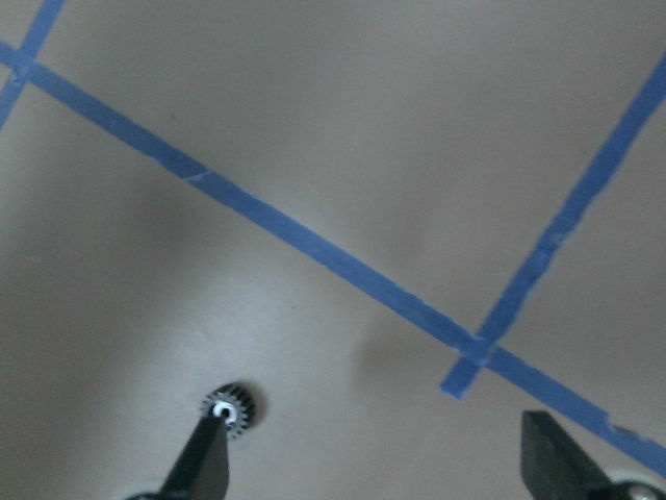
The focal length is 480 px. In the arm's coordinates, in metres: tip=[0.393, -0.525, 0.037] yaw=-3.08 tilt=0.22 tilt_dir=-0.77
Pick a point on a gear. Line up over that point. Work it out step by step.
Gear: at (232, 403)
Spot straight below the gripper: (378, 394)
Error right in the image ≈ -0.061 m
Error up in the image ≈ -0.003 m
Image right, in the arm's axes = (cos(yaw), sin(yaw)) = (cos(-3.08), sin(-3.08)) = (-0.998, -0.062)
Image up, in the arm's axes = (-sin(yaw), cos(yaw)) = (0.062, -0.998)
Move = error right × image right + error up × image up = -0.061 × (-0.998, -0.062) + (-0.003) × (0.062, -0.998) = (0.061, 0.007) m
New position = tip + move = (0.393, -0.525) + (0.061, 0.007) = (0.454, -0.518) m
Distance to move = √(0.061² + 0.007²) = 0.061 m
Already lined up (within 0.02 m)? 0.061 ≥ 0.02, so no
